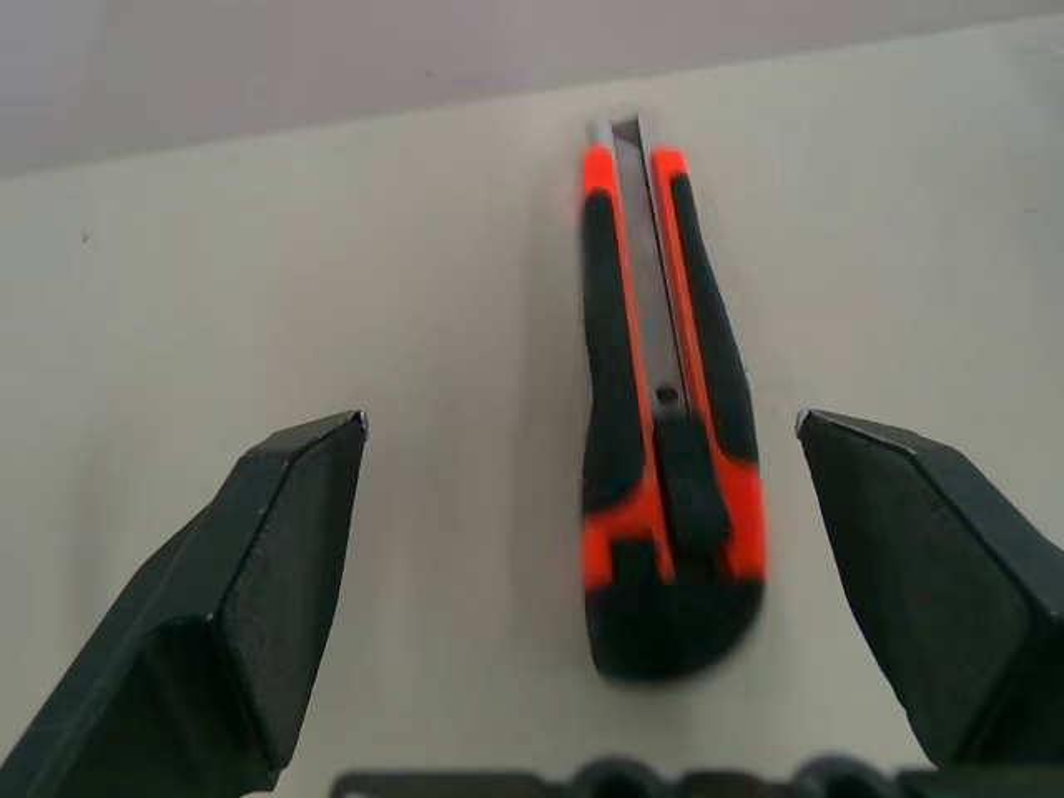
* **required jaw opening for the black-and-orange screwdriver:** 34 mm.
